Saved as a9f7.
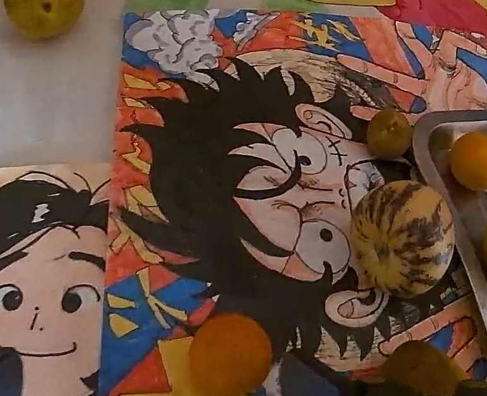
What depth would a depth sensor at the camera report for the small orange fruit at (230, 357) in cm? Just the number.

16.9

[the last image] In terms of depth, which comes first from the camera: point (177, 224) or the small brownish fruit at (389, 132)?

point (177, 224)

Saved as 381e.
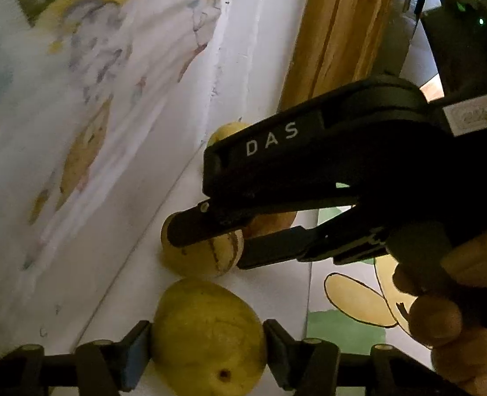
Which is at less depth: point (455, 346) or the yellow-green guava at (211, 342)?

point (455, 346)

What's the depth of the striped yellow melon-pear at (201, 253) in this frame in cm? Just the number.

18.4

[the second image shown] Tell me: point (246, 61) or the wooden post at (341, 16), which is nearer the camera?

wooden post at (341, 16)

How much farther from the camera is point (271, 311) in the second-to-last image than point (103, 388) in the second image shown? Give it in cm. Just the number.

14.2

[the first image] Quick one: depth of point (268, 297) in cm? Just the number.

20.9

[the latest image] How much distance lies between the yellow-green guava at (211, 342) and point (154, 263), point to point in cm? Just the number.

9.5

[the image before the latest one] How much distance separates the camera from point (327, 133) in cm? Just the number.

27.1

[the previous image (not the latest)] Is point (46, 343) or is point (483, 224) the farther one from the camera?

point (483, 224)

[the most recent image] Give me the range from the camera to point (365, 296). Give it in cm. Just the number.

23.0

